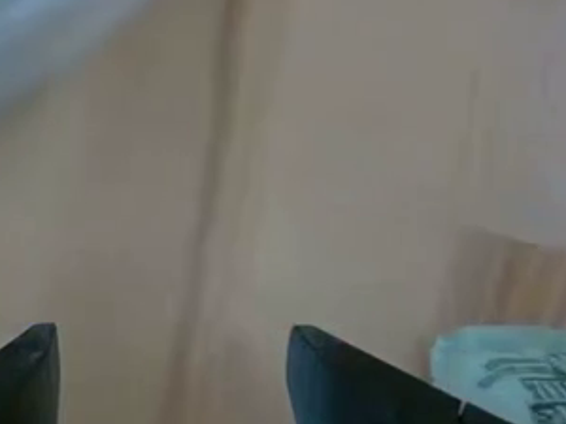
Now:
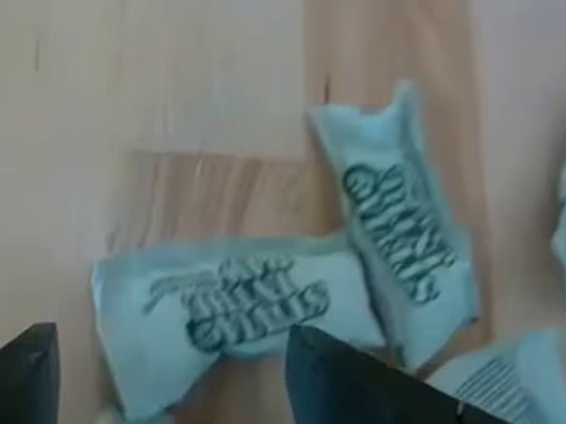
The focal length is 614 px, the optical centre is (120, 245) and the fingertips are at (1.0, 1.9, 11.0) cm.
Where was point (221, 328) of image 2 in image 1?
[562, 416]
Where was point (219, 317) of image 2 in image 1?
[559, 405]
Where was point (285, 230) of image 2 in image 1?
out of view
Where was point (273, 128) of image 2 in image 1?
out of view
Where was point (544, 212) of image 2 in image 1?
out of view
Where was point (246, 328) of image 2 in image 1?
out of view
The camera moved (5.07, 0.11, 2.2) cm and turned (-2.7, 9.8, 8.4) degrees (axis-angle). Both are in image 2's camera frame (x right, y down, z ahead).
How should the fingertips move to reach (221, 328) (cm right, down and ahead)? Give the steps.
Same point in image 1: (562, 416)
Lens distortion: small
Corrected for the turn = (562, 416) rotated by (2.7, -9.8, -8.4) degrees = (431, 318)
Disparity in x = 431 − 221 = 210 px
Pixels from centre = 431 − 120 = 311 px
Depth = (focal length × move right − pixels from centre × move ahead) ÷ disparity = (614 × 5.07 − 311 × 2.2) ÷ 210 = (3112.98 − 684.2) ÷ 210 = 2428.78 ÷ 210 = 11.6 cm
Right of the camera = (x − centre x) × depth ÷ focal length = (221 − 120) × 11.6 ÷ 614 = 1.9 cm
Down from the camera = (y − centre y) × depth ÷ focal length = (328 − 245) × 11.6 ÷ 614 = 1.6 cm
From the fingertips = (right, down, depth) − fingertips = (1.9, 1.6, 11.6) − (1.0, 1.9, 11.0) = (0.9, -0.3, 0.6) cm
Between the fingers? maybe
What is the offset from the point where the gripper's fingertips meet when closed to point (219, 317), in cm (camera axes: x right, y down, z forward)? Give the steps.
Same point in image 1: (559, 405)
Lens distortion: small
Corrected for the turn = (559, 405) rotated by (2.7, -9.8, -8.4) degrees = (428, 309)
Disparity in x = 428 − 219 = 209 px
Pixels from centre = 428 − 120 = 308 px
Depth = (focal length × move right − pixels from centre × move ahead) ÷ disparity = (614 × 5.07 − 308 × 2.2) ÷ 209 = (3112.98 − 677.6) ÷ 209 = 2435.38 ÷ 209 = 11.7 cm
Right of the camera = (x − centre x) × depth ÷ focal length = (219 − 120) × 11.7 ÷ 614 = 1.9 cm
Down from the camera = (y − centre y) × depth ÷ focal length = (317 − 245) × 11.7 ÷ 614 = 1.4 cm
From the fingertips = (right, down, depth) − fingertips = (1.9, 1.4, 11.7) − (1.0, 1.9, 11.0) = (0.9, -0.5, 0.7) cm
Between the fingers? maybe
